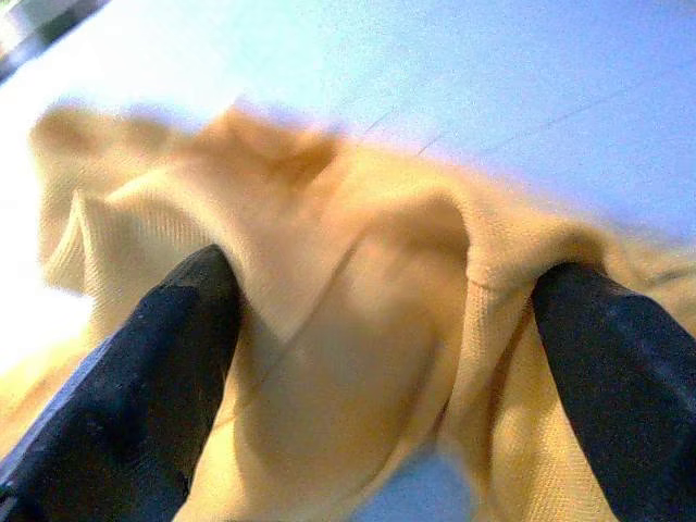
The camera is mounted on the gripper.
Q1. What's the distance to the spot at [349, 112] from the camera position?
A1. 32.9 cm

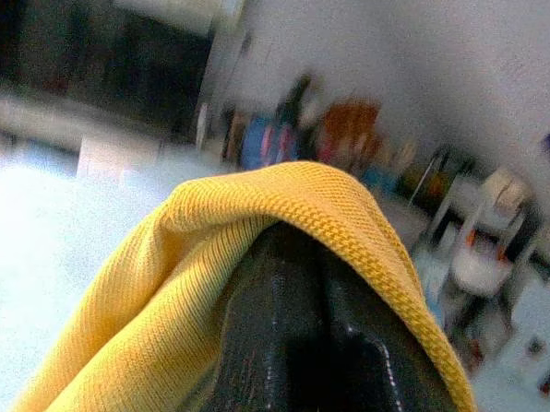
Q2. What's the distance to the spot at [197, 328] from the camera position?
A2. 8.2 cm

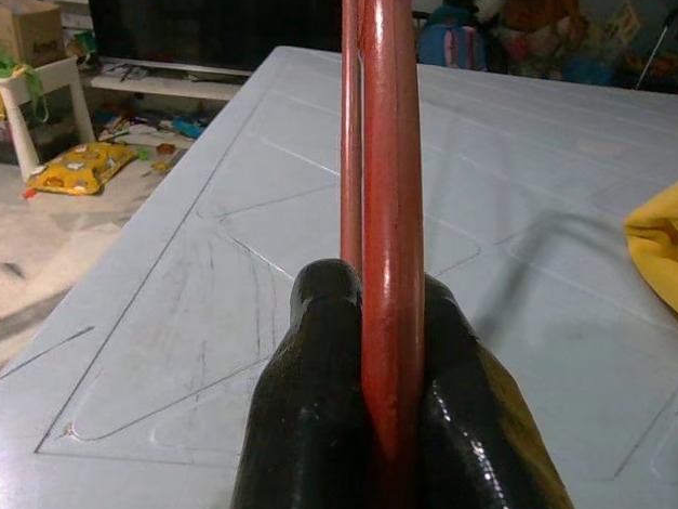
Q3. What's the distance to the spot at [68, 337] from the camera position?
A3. 17.3 cm

